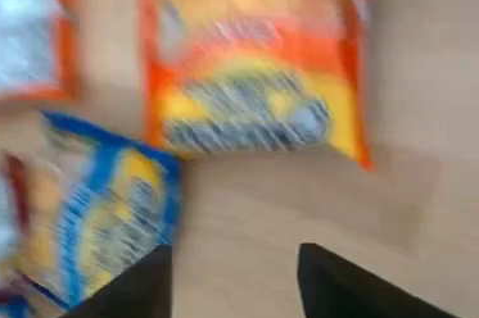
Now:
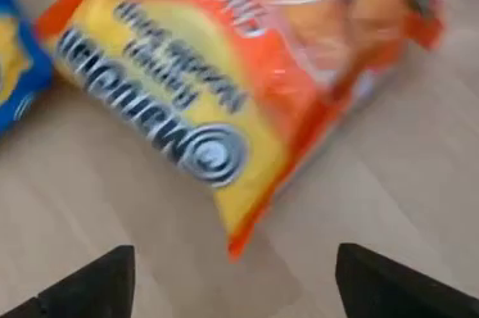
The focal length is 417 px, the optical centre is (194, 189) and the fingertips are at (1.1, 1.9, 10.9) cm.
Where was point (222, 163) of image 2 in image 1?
[317, 123]
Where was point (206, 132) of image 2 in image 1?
[293, 115]
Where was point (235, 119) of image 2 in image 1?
[303, 93]
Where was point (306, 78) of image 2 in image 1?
[322, 34]
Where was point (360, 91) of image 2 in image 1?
[362, 12]
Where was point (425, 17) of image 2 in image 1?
out of view
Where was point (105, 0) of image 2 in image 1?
[173, 94]
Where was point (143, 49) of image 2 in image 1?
[217, 102]
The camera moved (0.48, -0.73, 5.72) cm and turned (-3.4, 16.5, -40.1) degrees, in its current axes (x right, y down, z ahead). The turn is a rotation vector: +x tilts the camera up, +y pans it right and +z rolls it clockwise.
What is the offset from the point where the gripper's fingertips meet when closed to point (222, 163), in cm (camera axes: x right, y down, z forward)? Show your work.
Match in image 1: (317, 123)
Lens distortion: small
Corrected for the turn = (317, 123) rotated by (3.4, -16.5, 40.1) degrees = (224, 155)
Parallax in y = 155 - 163 = -8 px, too small to triangulate
Depth ≈ 13.5 cm
Right of the camera = (x - centre x) * depth / focal length = (222 - 194) * 13.5 / 417 = 0.9 cm
Down from the camera = (y - centre y) * depth / focal length = (163 - 189) * 13.5 / 417 = -0.8 cm
From the fingertips = (right, down, depth) - fingertips = (0.9, -0.8, 13.5) - (1.1, 1.9, 10.9) = (-0.2, -2.7, 2.6) cm
Would closing now pinch that exact spot? no
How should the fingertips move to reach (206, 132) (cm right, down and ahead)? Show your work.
Match in image 1: (293, 115)
Lens distortion: small
Corrected for the turn = (293, 115) rotated by (3.4, -16.5, 40.1) degrees = (212, 134)
Parallax in x = 212 - 206 = 6 px, too small to triangulate
Depth ≈ 13.9 cm
Right of the camera = (x - centre x) * depth / focal length = (206 - 194) * 13.9 / 417 = 0.4 cm
Down from the camera = (y - centre y) * depth / focal length = (132 - 189) * 13.9 / 417 = -1.9 cm
From the fingertips = (right, down, depth) - fingertips = (0.4, -1.9, 13.9) - (1.1, 1.9, 10.9) = (-0.7, -3.8, 3.0) cm
Would closing now pinch that exact spot? no
